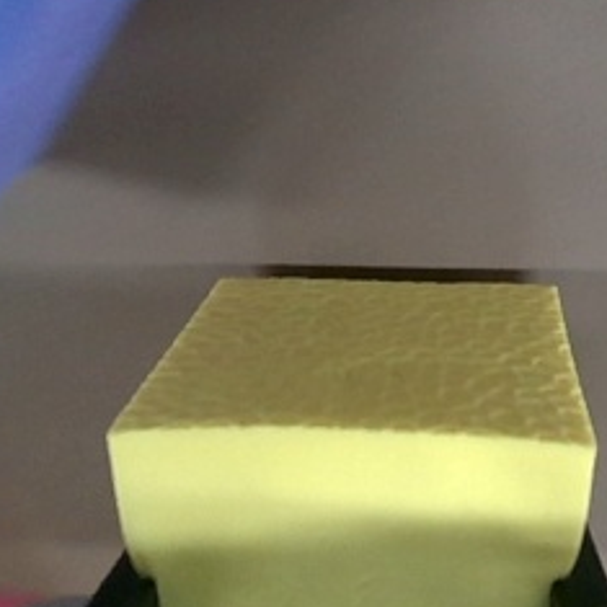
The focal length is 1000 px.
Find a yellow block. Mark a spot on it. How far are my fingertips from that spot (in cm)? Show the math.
Where the fingertips would meet: at (366, 535), depth ≈ 16.4 cm
Yellow block: at (355, 458), depth ≈ 11.6 cm
Forward = object depth - fingertip depth = 11.6 - 16.4 = -4.8 cm
Right of the fingertips ≈ 0.2 cm
Down from the fingertips ≈ -2.7 cm
Total distance = sqrt(forward^2 + right^2 + down^2) = sqrt((-4.8)^2 + 0.2^2 + (-2.7)^2) = 5.5 cm
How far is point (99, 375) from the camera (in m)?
0.193
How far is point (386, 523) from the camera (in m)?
0.118
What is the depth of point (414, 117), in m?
0.176
